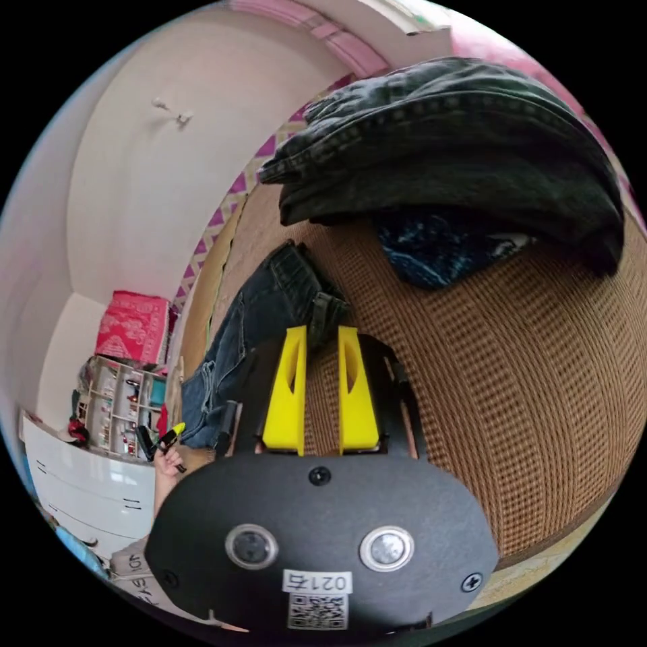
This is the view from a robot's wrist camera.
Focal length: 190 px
Measured from the camera, the point at (453,377) is 19.1cm away.
The distance between the camera and the point at (417,177) comes out to 15.7cm.
The point at (371,263) lies at roughly 32.2cm from the camera.
Of the point at (168,283) and the point at (348,322), the one with the larger depth is the point at (168,283).
The point at (433,207) lies at roughly 18.2cm from the camera.
Measured point to point, the point at (453,377) and the point at (348,322) are 18.4cm apart.
The distance from the point at (371,263) to the point at (417,177) is 17.4cm.
